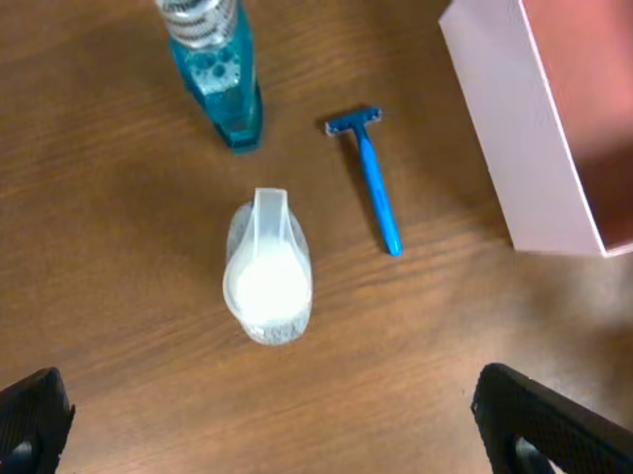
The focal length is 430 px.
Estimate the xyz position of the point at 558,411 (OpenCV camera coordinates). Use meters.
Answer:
(0.040, 0.029, 0.074)

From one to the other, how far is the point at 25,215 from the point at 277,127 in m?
0.214

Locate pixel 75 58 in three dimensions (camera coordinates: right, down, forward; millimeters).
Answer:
(-193, -144, 325)

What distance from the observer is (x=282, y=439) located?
337 mm

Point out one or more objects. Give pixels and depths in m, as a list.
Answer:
- white-capped bottle (268,274): 0.166 m
- blue bottle (215,73): 0.198 m

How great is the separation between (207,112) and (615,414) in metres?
0.381

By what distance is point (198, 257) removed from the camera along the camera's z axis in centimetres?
33.2

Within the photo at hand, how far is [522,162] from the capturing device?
296 millimetres

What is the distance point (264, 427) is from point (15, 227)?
0.840 ft

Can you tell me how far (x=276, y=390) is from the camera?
0.336 metres

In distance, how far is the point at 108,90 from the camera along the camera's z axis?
0.326m

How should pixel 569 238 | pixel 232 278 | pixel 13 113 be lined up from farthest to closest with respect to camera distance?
pixel 13 113, pixel 569 238, pixel 232 278

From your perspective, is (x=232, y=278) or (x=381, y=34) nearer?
(x=232, y=278)

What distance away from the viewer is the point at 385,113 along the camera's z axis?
1.123 feet

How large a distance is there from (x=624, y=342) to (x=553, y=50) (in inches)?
9.33

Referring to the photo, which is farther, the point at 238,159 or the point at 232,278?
the point at 238,159

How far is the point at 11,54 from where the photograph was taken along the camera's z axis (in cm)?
32.1

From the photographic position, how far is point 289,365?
1.106 ft
